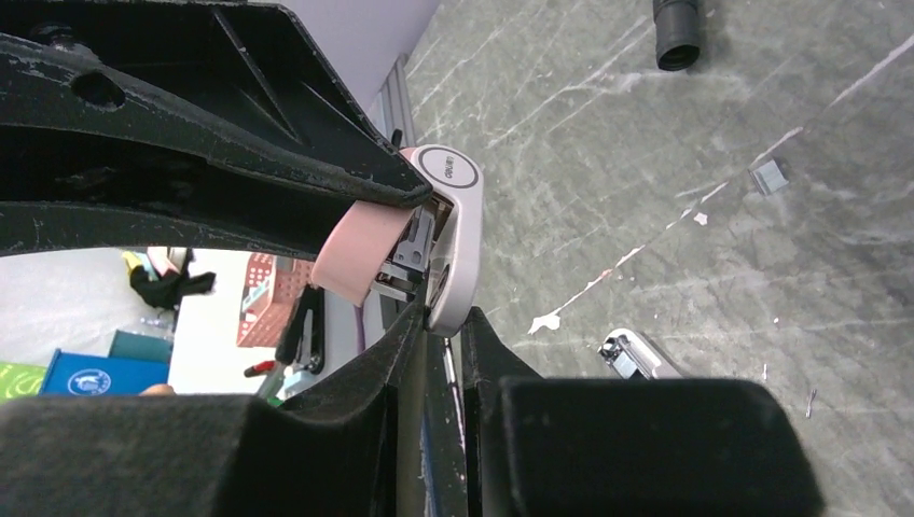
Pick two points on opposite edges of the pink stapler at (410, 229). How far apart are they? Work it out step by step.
Real size ≈ 3.8 cm
Opposite edges: (351, 207), (480, 255)
Size in the image = √((480 − 351)² + (255 − 207)²) = 138 px
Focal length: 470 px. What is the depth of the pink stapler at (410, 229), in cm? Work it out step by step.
Distance = focal length × real size / size in the image = 470 × 3.8 / 138 = 12.9 cm
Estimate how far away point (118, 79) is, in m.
0.104
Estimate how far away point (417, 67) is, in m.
0.665
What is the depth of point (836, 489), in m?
0.187
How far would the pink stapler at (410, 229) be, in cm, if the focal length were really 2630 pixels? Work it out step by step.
Distance = focal length × real size / size in the image = 2630 × 3.8 / 138 = 72.4 cm
